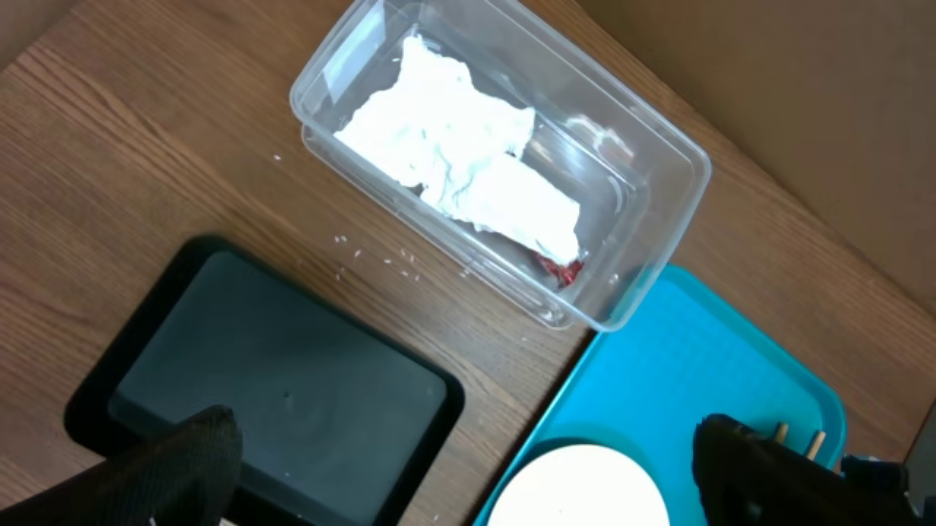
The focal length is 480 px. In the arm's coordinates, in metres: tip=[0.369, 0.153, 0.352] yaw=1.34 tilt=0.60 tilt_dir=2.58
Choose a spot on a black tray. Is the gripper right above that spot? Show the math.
Black tray: at (263, 382)
Going straight down, the gripper lands at: (384, 338)
Offset right in the image: about -0.103 m
Offset up in the image: about -0.040 m
Image right, in the arm's axes = (cos(yaw), sin(yaw)) = (cos(1.34), sin(1.34)) = (0.229, 0.973)
Image up, in the arm's axes = (-sin(yaw), cos(yaw)) = (-0.973, 0.229)
Move = offset right * image right + offset up * image up = -0.103 * (0.229, 0.973) + (-0.040) * (-0.973, 0.229) = (0.015, -0.109) m
Target = tip + move = (0.369, 0.153) + (0.015, -0.109) = (0.384, 0.044) m
Length of the move = sqrt(0.015^2 + (-0.109)^2) = 0.110 m
Lined up (within 0.02 m)? 0.110 >= 0.02, so no
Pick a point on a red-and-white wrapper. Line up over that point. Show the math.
Red-and-white wrapper: at (556, 266)
Going straight down, the gripper lands at: (384, 338)
Offset right in the image: about 0.157 m
Offset up in the image: about 0.069 m
Image right, in the arm's axes = (cos(yaw), sin(yaw)) = (cos(1.34), sin(1.34)) = (0.229, 0.973)
Image up, in the arm's axes = (-sin(yaw), cos(yaw)) = (-0.973, 0.229)
Move = offset right * image right + offset up * image up = 0.157 * (0.229, 0.973) + 0.069 * (-0.973, 0.229) = (-0.031, 0.169) m
Target = tip + move = (0.369, 0.153) + (-0.031, 0.169) = (0.338, 0.322) m
Length of the move = sqrt((-0.031)^2 + 0.169^2) = 0.172 m
Already lined up (within 0.02 m)? 0.172 >= 0.02, so no
